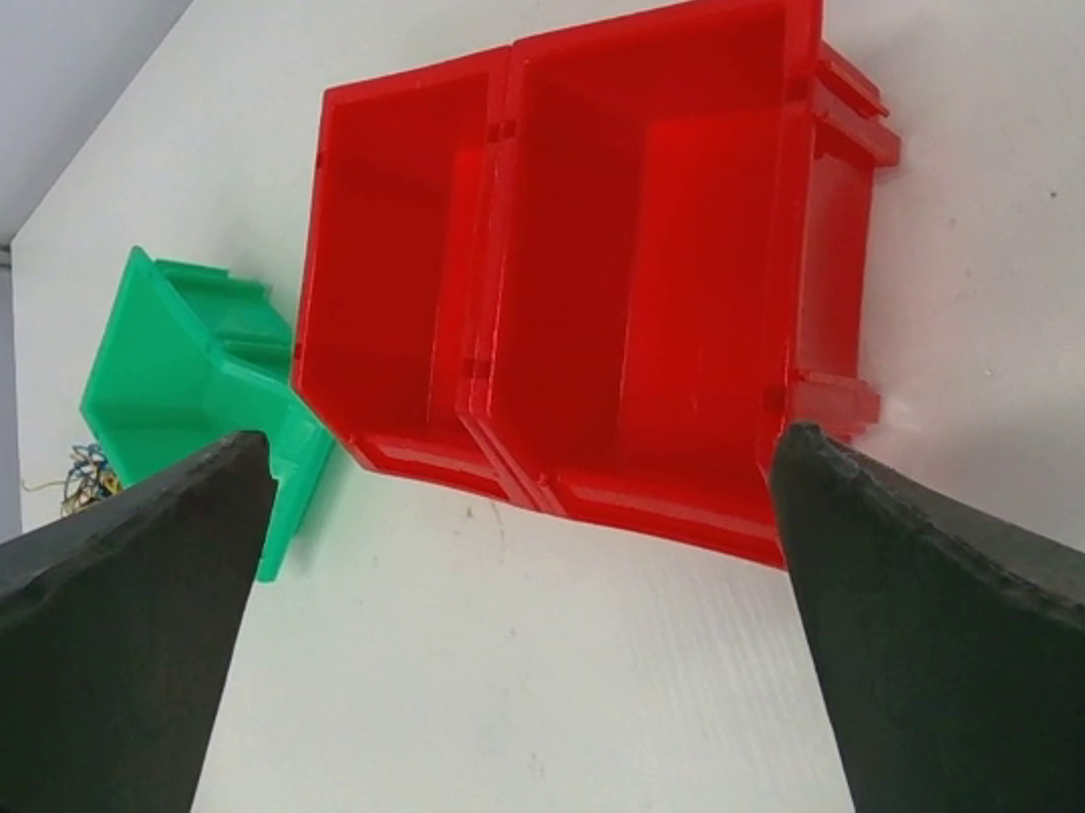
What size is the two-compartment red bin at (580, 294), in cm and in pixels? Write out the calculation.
Actual size ≈ 18.1 cm
Edge pixels: (572, 516), (626, 16)
Size in the image = sqrt((626 - 572)^2 + (516 - 16)^2) = 503 px
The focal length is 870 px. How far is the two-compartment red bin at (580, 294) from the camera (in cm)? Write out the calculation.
Distance = focal length * actual size / size in the image = 870 * 18.1 / 503 = 31.3 cm
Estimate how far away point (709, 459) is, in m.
0.334
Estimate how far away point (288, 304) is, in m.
0.548
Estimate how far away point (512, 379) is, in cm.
31.8
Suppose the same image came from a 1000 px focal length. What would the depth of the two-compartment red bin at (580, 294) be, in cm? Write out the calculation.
Distance = focal length * actual size / size in the image = 1000 * 18.1 / 503 = 36.0 cm
